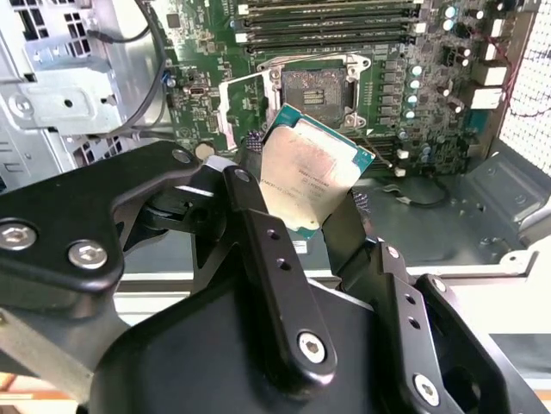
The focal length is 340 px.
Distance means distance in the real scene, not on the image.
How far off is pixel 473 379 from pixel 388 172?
29.6cm

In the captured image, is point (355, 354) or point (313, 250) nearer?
point (355, 354)

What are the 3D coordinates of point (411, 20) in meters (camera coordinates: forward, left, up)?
(0.281, -0.114, 0.154)

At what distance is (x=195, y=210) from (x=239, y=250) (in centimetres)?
2.5

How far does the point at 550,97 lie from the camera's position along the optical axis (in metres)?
0.239

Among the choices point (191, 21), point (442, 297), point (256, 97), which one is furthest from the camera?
point (256, 97)

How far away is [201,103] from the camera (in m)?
0.333

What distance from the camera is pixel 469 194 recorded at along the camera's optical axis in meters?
0.305

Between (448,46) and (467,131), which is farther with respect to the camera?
(467,131)

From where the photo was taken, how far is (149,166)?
9.2cm

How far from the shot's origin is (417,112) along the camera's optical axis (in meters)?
0.329

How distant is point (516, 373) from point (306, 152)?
3.80 inches

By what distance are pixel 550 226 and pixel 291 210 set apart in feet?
0.633

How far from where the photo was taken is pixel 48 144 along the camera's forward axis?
0.273 metres

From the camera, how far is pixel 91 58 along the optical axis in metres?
0.295

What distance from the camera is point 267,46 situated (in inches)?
11.80

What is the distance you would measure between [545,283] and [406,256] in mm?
96

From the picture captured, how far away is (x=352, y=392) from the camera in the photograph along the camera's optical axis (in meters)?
0.067

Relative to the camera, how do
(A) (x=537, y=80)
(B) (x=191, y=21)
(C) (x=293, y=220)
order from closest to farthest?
(C) (x=293, y=220) → (A) (x=537, y=80) → (B) (x=191, y=21)

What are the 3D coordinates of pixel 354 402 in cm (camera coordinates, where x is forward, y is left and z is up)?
(6.5, -1.5, -3.8)

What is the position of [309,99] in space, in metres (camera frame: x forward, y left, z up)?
(0.325, -0.034, 0.100)

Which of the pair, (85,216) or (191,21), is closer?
(85,216)

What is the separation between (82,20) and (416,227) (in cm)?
34.9
